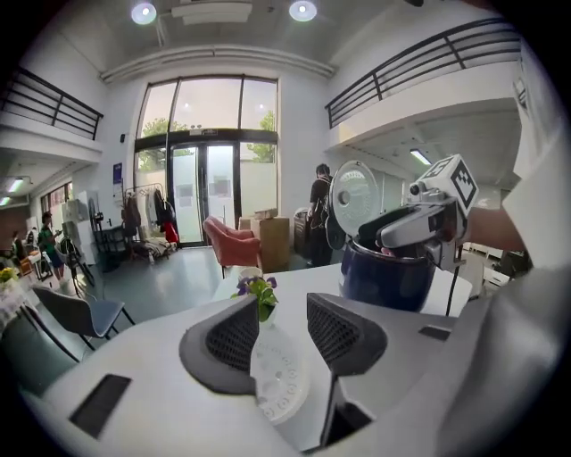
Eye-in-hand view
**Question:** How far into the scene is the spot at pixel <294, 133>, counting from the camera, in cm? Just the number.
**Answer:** 279

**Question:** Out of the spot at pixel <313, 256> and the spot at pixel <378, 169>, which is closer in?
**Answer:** spot at pixel <313, 256>

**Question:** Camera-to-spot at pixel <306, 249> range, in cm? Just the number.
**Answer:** 244

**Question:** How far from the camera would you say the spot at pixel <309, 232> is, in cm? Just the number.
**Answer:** 235

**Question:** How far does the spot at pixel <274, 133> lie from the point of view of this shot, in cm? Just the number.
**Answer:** 284

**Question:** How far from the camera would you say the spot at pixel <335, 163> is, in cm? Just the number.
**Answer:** 325

